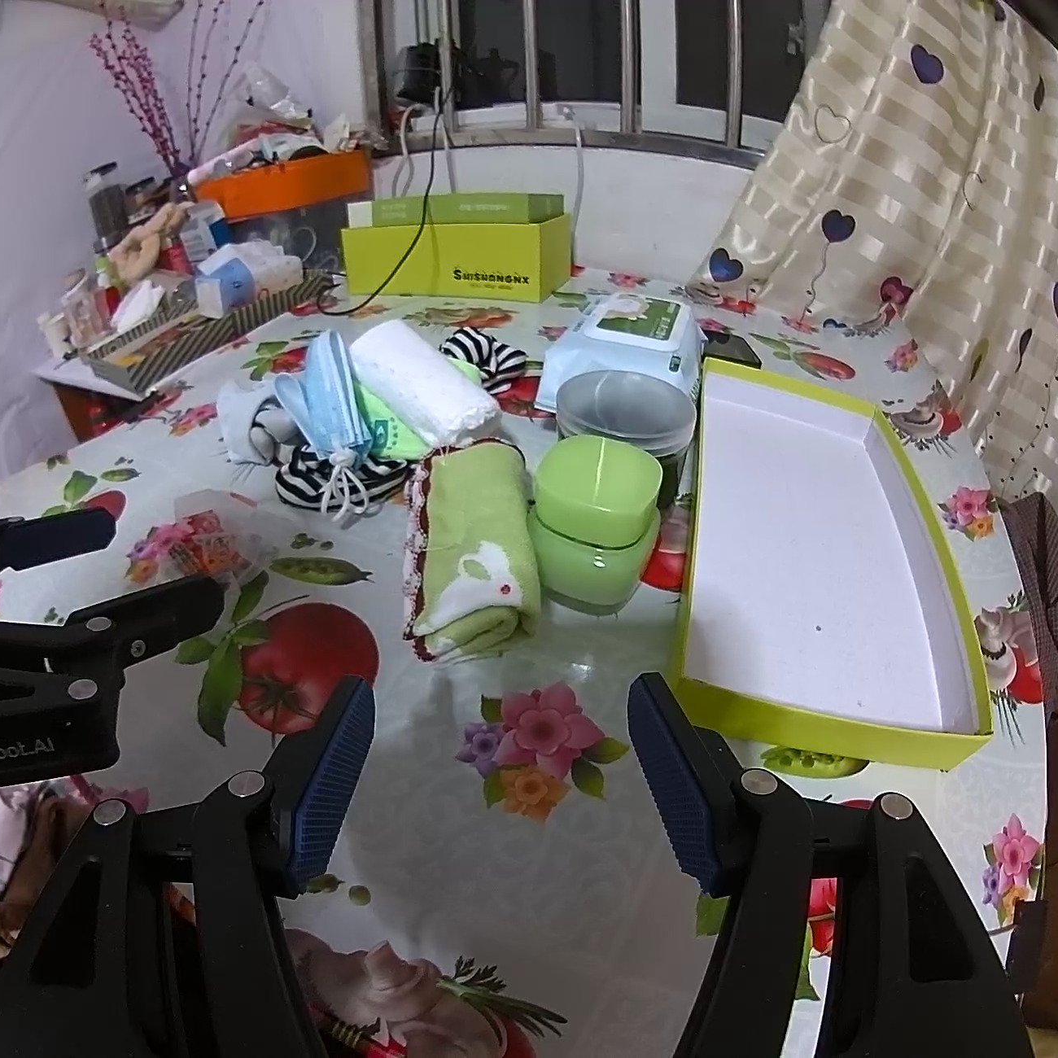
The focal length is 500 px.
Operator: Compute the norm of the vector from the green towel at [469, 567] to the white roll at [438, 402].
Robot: ~11.3 centimetres
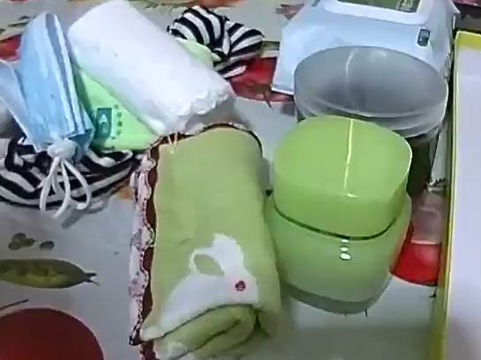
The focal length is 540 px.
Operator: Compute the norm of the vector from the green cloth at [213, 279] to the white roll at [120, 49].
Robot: ~15.5 centimetres
